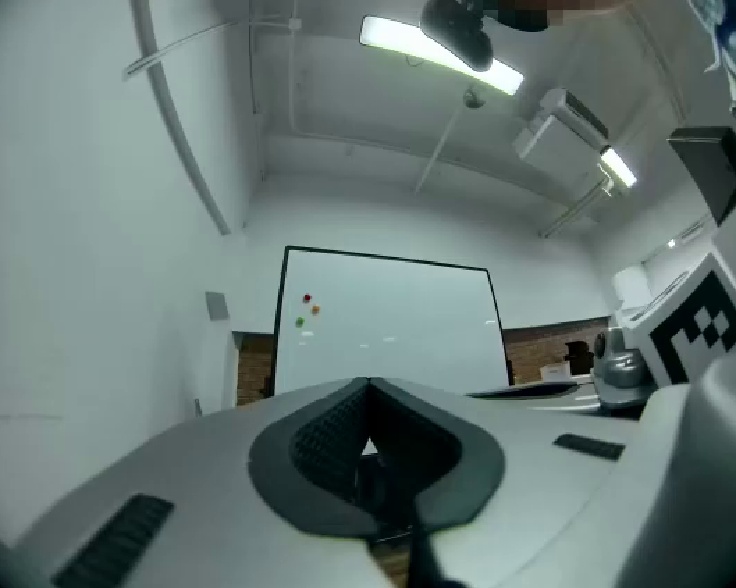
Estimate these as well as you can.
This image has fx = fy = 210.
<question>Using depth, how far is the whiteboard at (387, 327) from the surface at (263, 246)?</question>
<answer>~125.0cm</answer>
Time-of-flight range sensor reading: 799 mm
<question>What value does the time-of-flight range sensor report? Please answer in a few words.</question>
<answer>It reports 799 mm.</answer>
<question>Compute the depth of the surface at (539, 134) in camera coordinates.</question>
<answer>~114.6cm</answer>
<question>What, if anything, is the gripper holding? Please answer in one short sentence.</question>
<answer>The gripper does not appear to be holding anything.</answer>
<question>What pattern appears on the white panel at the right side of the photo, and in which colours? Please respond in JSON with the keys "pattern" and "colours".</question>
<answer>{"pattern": "blocky square marker", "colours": ["black", "white"]}</answer>
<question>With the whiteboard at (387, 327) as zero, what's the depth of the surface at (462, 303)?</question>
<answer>~16.0cm</answer>
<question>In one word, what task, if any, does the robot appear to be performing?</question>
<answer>Unclear</answer>
